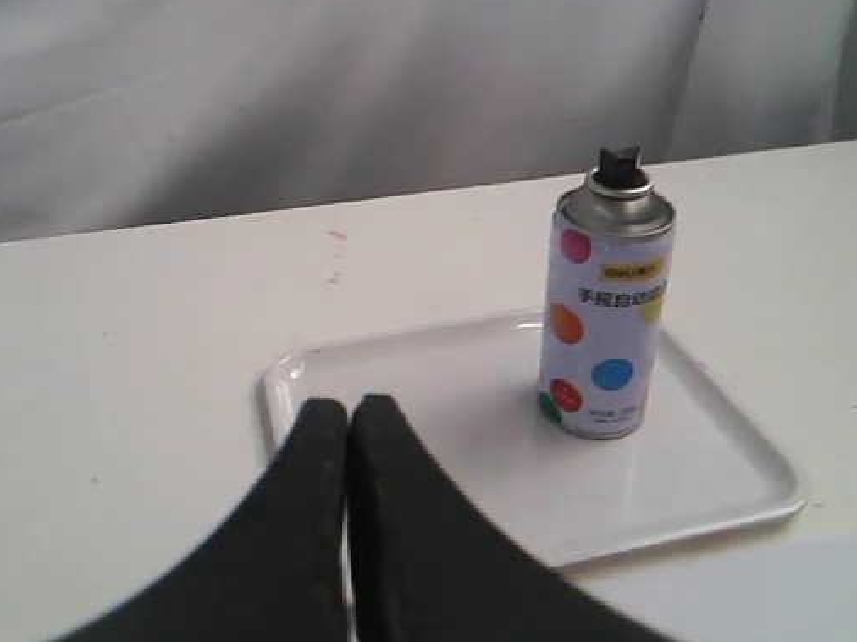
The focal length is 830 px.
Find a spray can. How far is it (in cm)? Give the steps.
Location: (610, 322)
Endpoints: (583, 436), (624, 149)
Apparent span = √((624 − 583)² + (436 − 149)²) = 290 px
True span ≈ 16.5 cm
Depth = focal length × true span / apparent span = 830 × 16.5 / 290 = 47.2 cm
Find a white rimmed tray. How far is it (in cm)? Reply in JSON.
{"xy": [702, 468], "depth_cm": 45.4}
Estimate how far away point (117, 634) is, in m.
0.059
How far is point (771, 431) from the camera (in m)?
0.474
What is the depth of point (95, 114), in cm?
80.4
